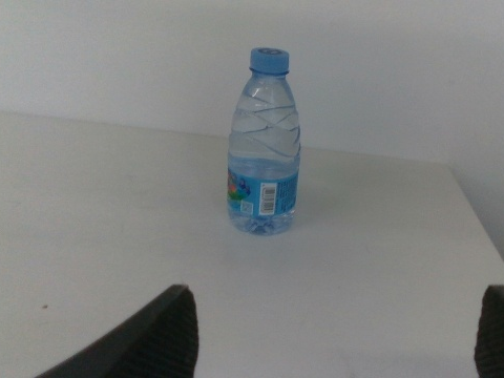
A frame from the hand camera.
the bottle at (x=264, y=151) depth (from camera) - 42 centimetres.
the bottle at (x=264, y=151) lateral offset - Left by 5 centimetres.
